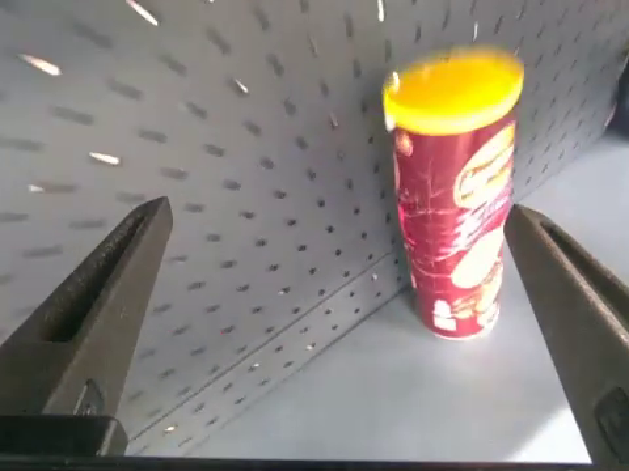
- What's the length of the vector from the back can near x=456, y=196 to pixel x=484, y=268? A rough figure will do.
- Roughly 7 centimeters
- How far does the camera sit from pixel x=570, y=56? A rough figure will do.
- Roughly 37 centimeters
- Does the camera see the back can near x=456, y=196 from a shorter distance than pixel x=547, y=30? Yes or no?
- Yes
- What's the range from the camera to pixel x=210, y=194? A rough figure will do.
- Roughly 23 centimeters
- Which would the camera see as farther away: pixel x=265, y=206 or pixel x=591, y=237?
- Pixel x=591, y=237
